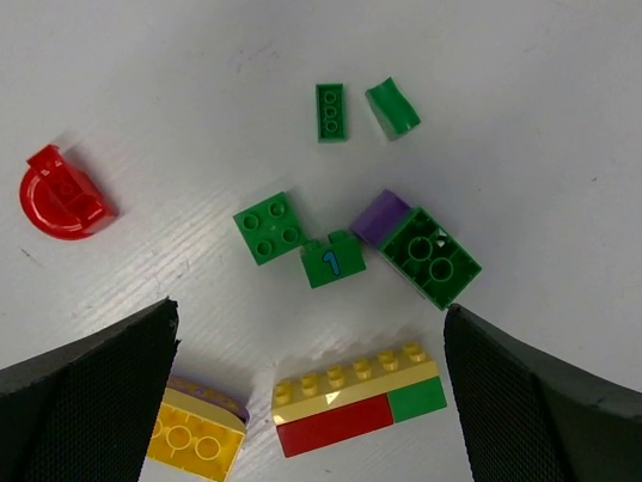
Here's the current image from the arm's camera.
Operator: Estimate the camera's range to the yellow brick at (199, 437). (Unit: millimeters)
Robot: approximately 241 mm
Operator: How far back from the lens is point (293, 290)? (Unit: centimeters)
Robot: approximately 28.2 cm
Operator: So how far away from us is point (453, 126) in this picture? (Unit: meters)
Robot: approximately 0.283 m
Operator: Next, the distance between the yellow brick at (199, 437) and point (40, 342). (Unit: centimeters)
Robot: approximately 11.5 cm
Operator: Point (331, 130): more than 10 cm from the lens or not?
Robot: yes
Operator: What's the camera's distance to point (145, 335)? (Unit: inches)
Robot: approximately 4.9 in
